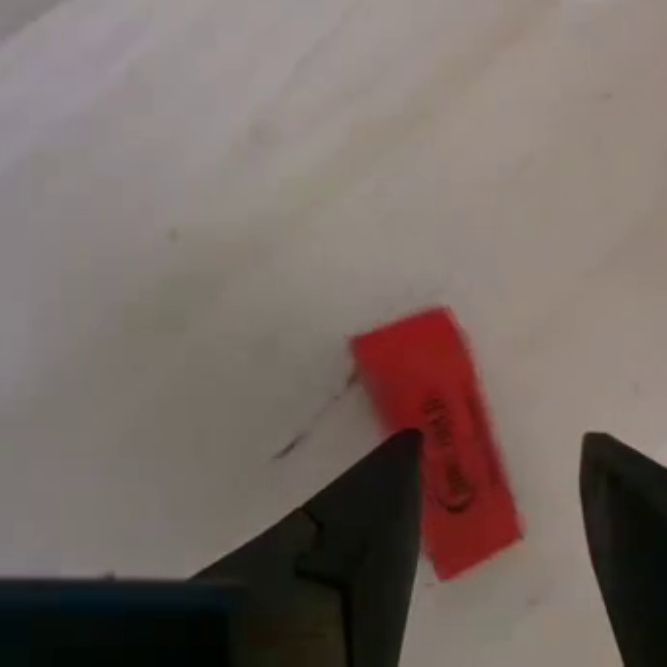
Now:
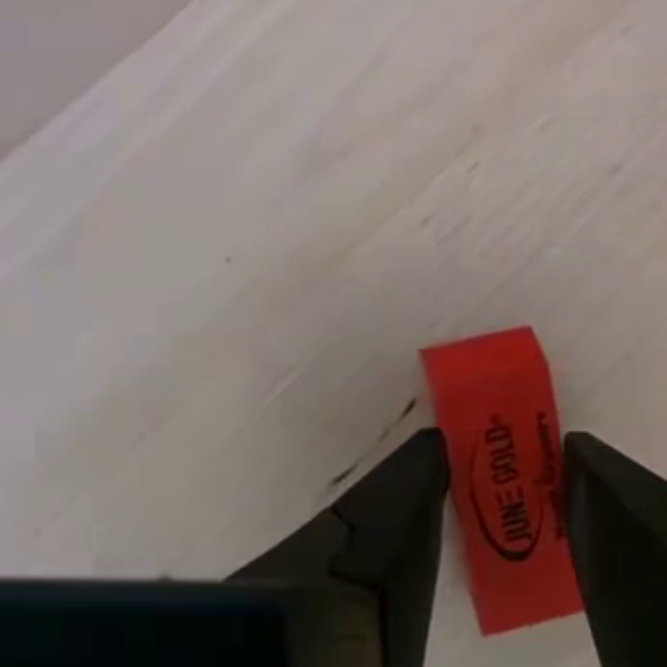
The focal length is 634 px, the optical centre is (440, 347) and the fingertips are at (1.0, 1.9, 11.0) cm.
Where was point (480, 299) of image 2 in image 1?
[404, 280]
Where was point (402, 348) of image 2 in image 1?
[336, 327]
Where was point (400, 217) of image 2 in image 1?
[340, 200]
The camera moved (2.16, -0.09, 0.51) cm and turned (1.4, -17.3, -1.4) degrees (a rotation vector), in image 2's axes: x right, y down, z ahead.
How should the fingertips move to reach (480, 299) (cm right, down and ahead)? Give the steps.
Match in image 1: (404, 280)
Lens distortion: small
Without the rotation = (404, 280) rotated by (-1.4, 17.3, 1.4) degrees = (600, 296)
Disparity in x = 600 - 480 = 120 px
Pixels from centre = 600 - 440 = 160 px
Depth = (focal length * move right - pixels from centre * move ahead) / disparity = (634 * 2.16 - 160 * 0.51) / 120 = (1369.44 - 81.6) / 120 = 1287.84 / 120 = 10.7 cm
Right of the camera = (x - centre x) * depth / focal length = (480 - 440) * 10.7 / 634 = 0.7 cm
Down from the camera = (y - centre y) * depth / focal length = (299 - 347) * 10.7 / 634 = -0.8 cm
Offset = (right, down, depth) - fingertips = (0.7, -0.8, 10.7) - (1.0, 1.9, 11.0) = (-0.3, -2.7, -0.3) cm
Between the fingers? no
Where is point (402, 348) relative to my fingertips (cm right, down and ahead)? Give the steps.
Match in image 1: (336, 327)
Lens distortion: small
Without the rotation = (336, 327) rotated by (-1.4, 17.3, 1.4) degrees = (529, 342)
Disparity in x = 529 - 402 = 127 px
Pixels from centre = 529 - 440 = 89 px
Depth = (focal length * move right - pixels from centre * move ahead) / disparity = (634 * 2.16 - 89 * 0.51) / 127 = (1369.44 - 45.39) / 127 = 1324.05 / 127 = 10.4 cm
Right of the camera = (x - centre x) * depth / focal length = (402 - 440) * 10.4 / 634 = -0.6 cm
Down from the camera = (y - centre y) * depth / focal length = (348 - 347) * 10.4 / 634 = 0.0 cm
Offset = (right, down, depth) - fingertips = (-0.6, 0.0, 10.4) - (1.0, 1.9, 11.0) = (-1.6, -1.9, -0.6) cm
Between the fingers? no
